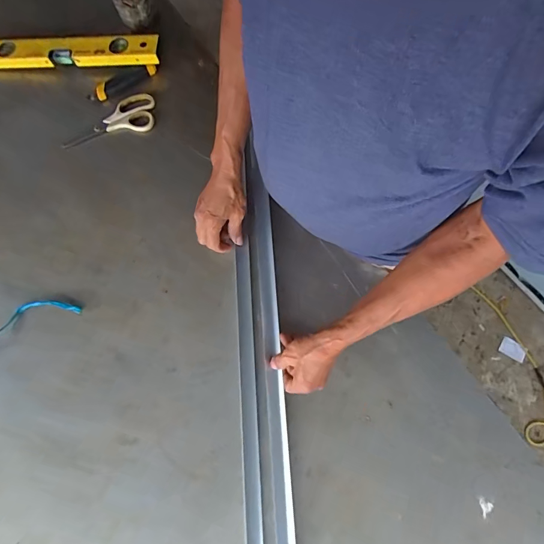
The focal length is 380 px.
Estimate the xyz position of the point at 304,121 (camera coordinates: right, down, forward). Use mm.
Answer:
(28, -132, 331)

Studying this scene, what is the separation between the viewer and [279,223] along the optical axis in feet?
2.167

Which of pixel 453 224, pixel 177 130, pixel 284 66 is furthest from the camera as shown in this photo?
pixel 177 130

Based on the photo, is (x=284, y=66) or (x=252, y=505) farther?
(x=252, y=505)

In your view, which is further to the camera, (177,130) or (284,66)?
(177,130)

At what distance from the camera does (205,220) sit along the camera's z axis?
23.45 inches

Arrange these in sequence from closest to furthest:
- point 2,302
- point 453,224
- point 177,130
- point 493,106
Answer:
1. point 493,106
2. point 453,224
3. point 2,302
4. point 177,130

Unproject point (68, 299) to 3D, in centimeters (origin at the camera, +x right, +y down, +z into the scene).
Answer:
(-35.4, 4.8, 65.8)

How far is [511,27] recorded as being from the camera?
0.569 ft

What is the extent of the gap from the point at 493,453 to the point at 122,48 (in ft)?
3.183

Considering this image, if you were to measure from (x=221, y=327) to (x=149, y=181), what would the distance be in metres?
0.308

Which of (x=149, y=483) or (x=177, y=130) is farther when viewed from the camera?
(x=177, y=130)

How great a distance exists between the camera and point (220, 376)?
0.617m

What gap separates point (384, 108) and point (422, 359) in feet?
1.560

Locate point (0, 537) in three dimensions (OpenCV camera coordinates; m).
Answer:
(-0.409, 0.399, 0.568)

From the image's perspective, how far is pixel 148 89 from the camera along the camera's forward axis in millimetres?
757

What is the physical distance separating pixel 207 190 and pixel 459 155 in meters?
0.414

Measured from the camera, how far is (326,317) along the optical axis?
0.628 metres

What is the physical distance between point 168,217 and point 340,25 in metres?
0.527

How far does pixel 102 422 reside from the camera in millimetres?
590

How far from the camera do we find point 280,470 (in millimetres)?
570

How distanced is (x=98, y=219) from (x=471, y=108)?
0.695m

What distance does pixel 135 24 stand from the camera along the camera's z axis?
77.2cm
